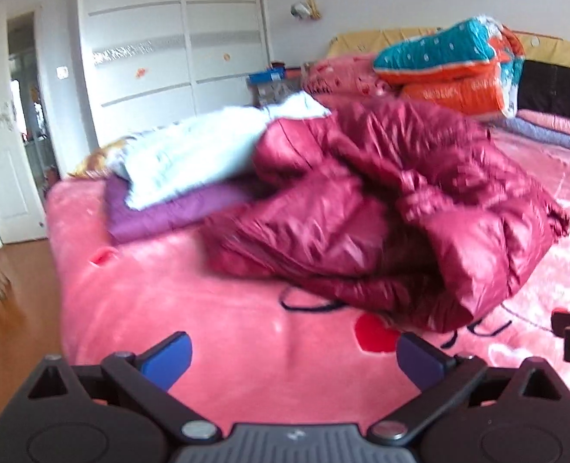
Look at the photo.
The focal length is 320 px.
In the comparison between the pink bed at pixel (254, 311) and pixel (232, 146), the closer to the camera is the pink bed at pixel (254, 311).
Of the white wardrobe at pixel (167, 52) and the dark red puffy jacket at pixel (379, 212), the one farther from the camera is the white wardrobe.
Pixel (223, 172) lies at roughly 47 cm from the camera.
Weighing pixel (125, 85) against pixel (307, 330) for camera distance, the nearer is pixel (307, 330).
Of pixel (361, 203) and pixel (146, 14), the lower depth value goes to pixel (361, 203).
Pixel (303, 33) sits 223 cm from the camera.
